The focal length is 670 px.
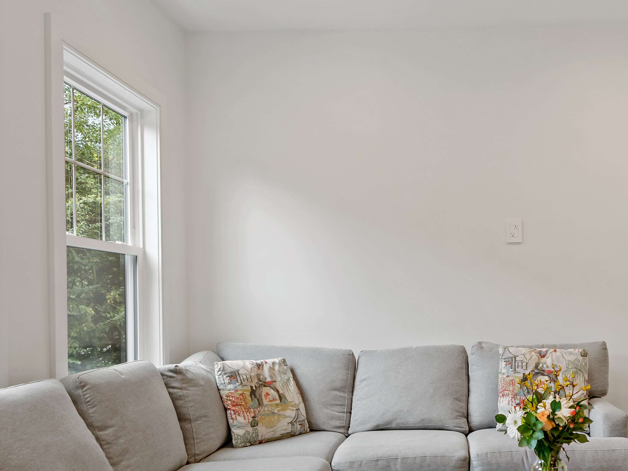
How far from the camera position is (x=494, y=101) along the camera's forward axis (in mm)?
3723

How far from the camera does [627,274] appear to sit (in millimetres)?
3447

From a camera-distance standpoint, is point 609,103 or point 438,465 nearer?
point 438,465

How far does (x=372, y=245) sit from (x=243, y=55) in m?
1.29

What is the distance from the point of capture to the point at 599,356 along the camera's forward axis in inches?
127

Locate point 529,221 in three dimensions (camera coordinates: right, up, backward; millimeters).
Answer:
(1201, 79, -3605)

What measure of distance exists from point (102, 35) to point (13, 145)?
0.85 meters

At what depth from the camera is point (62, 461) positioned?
2.06 meters

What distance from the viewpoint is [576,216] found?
140 inches

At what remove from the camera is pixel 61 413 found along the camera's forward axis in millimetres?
2215

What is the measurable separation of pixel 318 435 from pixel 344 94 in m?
1.88

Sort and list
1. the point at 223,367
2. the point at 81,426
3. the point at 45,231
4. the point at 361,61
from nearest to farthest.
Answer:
the point at 81,426 → the point at 45,231 → the point at 223,367 → the point at 361,61

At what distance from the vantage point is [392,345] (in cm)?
370

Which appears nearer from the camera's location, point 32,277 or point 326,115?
point 32,277

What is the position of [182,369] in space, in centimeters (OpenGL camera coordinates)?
(-55, -60, -309)

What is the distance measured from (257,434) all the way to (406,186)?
1.57 metres

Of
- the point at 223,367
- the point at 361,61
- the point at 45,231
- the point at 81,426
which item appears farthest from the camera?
the point at 361,61

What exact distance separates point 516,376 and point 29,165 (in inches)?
87.6

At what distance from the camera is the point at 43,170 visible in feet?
8.96

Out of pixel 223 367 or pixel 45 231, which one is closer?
pixel 45 231

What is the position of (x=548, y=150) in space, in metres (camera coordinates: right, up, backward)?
(1.31, 0.47, -3.62)

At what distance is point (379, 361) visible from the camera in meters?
3.43

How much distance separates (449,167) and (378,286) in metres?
0.77
